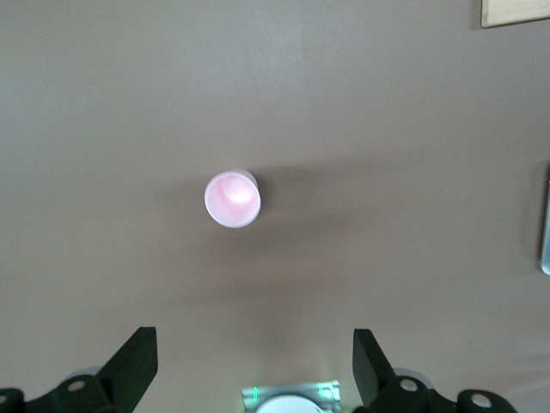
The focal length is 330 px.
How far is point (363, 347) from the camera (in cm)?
13.2
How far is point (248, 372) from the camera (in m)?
0.65
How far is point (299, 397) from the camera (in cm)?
65.9
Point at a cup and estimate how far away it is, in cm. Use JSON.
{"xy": [233, 198], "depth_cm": 53.3}
